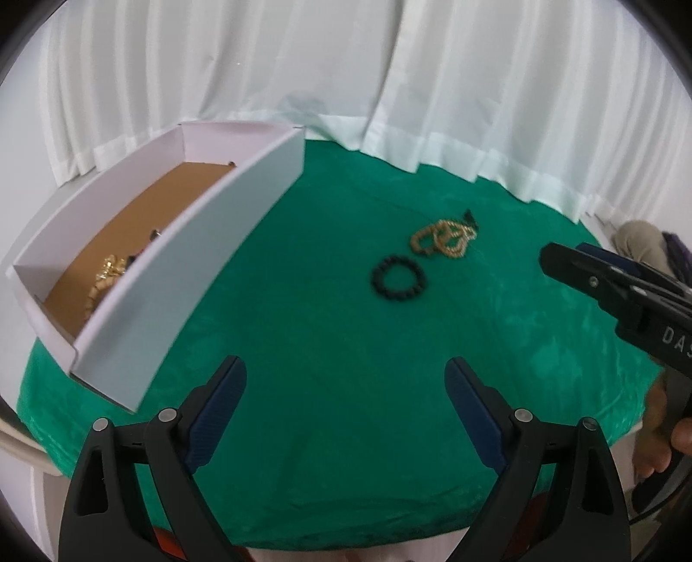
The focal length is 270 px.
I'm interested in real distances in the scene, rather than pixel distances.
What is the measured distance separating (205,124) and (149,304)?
446 millimetres

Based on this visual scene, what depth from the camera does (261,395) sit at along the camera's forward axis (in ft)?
0.727

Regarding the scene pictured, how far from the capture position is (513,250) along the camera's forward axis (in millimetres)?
419

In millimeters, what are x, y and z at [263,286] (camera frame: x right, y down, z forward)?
(-94, 0, 304)

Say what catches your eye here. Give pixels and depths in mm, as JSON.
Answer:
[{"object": "green cloth", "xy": [346, 346], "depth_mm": 267}, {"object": "white box", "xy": [190, 259], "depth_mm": 243}]

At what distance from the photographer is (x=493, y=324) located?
0.999 ft

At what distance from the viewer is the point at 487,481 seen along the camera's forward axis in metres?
0.173

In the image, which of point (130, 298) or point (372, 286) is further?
point (372, 286)

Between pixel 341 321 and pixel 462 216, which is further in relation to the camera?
pixel 462 216

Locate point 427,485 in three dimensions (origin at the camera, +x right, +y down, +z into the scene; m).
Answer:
(0.072, 0.172, 0.176)

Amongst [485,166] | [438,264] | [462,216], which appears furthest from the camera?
[485,166]

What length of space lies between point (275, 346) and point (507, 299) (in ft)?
1.044

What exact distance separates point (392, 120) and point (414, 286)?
1.411ft

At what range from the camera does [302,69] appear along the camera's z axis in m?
0.455

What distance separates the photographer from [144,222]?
35.8cm

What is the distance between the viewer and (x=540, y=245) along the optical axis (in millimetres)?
449

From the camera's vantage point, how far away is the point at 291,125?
1.378 ft

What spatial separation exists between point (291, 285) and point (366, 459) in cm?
20.6
